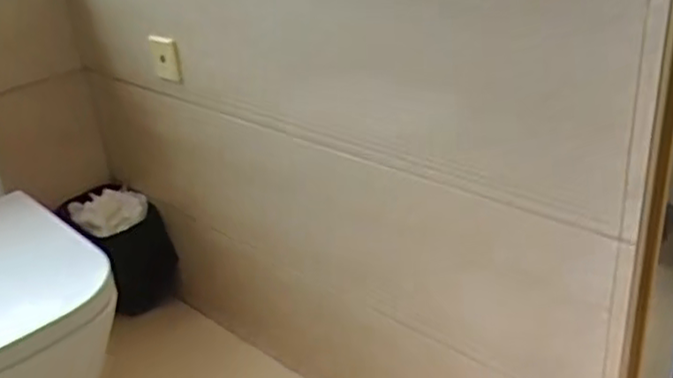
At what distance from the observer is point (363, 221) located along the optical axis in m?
1.137

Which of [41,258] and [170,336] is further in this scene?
[170,336]

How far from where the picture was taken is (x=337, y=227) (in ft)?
4.223

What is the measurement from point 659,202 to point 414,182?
413 millimetres

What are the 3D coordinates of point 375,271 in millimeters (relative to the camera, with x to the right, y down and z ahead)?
(64, 135, 1157)

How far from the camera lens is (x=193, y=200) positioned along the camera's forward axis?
158.2cm

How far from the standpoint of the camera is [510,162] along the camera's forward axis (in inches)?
36.53

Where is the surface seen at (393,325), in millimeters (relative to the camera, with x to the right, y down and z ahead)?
(95, 228, 1183)

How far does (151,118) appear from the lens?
1.524 metres

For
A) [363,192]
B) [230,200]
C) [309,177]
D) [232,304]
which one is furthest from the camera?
[232,304]

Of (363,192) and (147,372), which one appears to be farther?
(147,372)

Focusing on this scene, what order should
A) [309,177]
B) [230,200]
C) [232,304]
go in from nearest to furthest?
[309,177] < [230,200] < [232,304]

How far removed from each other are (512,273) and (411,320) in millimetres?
206

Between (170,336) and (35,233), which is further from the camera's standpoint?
(170,336)

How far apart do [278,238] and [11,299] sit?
1.812 feet

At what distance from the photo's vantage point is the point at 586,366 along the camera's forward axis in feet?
3.370

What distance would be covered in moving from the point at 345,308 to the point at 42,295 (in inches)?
20.82

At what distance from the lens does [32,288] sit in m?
1.156

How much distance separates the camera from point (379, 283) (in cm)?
116.4

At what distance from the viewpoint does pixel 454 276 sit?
107.8 cm

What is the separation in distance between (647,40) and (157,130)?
1053 millimetres

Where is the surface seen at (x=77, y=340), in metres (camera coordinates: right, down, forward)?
(-0.434, 0.253, 1.186)

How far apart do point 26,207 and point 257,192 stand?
1.415 ft
